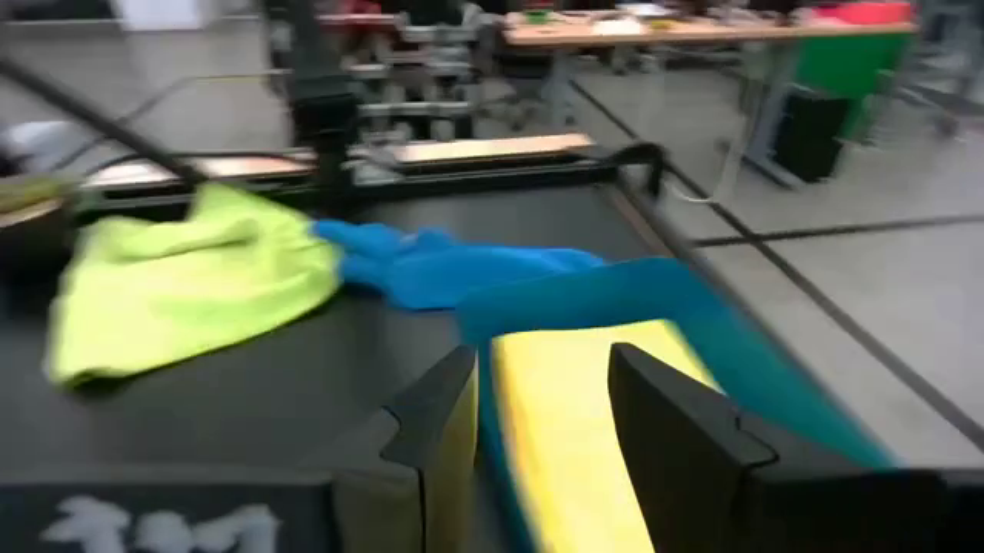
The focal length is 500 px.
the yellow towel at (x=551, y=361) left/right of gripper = Right
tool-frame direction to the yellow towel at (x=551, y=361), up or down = Down
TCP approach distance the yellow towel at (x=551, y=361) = 0.224 m
